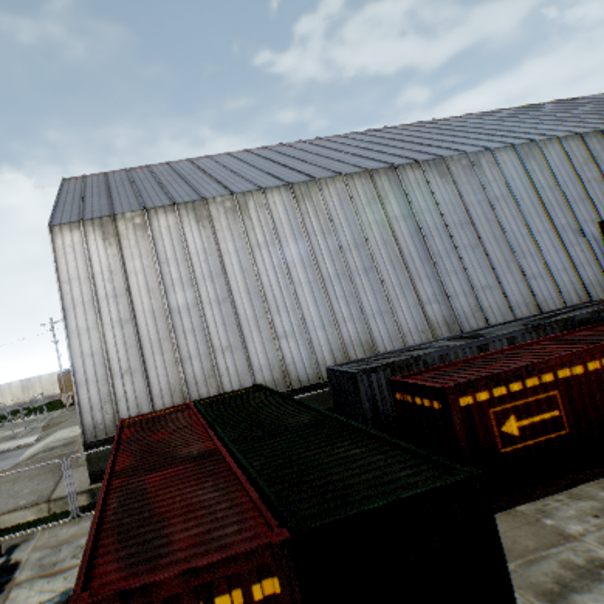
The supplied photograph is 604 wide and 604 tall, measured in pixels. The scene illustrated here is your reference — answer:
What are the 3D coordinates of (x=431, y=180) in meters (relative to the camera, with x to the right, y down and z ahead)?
(6.49, -6.38, 26.66)

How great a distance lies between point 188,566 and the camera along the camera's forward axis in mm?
5664

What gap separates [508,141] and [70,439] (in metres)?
31.0

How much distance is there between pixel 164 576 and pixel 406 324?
64.0ft

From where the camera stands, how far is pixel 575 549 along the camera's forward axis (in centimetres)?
1044

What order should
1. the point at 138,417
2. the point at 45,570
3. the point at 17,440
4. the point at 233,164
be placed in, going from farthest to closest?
the point at 17,440 > the point at 233,164 > the point at 138,417 > the point at 45,570

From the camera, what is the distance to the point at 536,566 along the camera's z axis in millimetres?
10078

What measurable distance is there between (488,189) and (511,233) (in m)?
2.57

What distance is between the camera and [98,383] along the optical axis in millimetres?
19527

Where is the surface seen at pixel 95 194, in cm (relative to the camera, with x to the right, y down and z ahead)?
(-1159, -605, 2603)

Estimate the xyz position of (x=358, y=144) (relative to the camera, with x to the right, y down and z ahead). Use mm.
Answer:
(3540, -10482, 33198)

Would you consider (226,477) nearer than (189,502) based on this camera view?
No

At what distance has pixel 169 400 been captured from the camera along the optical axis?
66.0 ft

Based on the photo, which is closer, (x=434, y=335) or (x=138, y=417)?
(x=138, y=417)

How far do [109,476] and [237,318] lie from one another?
1219cm

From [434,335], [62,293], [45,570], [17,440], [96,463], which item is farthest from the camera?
[17,440]

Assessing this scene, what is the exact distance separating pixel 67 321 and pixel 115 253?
3.66 metres

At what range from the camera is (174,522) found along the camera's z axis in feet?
23.8

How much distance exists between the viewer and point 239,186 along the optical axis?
81.5 ft

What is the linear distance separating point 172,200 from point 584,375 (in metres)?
17.4

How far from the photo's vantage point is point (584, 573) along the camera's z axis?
9.65 meters

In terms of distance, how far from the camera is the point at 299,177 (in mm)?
25641

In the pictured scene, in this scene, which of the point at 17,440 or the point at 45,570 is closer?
the point at 45,570
